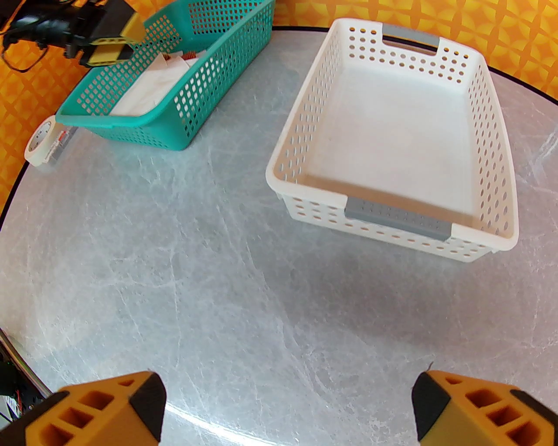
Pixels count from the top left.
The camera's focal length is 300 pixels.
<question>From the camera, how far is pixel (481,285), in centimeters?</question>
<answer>23.9 cm</answer>
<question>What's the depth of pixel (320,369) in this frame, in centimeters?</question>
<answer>24.0 cm</answer>
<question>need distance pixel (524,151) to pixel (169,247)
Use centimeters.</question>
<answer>48.0 cm</answer>
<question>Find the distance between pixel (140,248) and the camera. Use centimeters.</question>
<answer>31.1 cm</answer>
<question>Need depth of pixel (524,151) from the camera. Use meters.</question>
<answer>0.282 m</answer>
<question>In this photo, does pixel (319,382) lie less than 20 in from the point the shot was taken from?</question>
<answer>yes</answer>
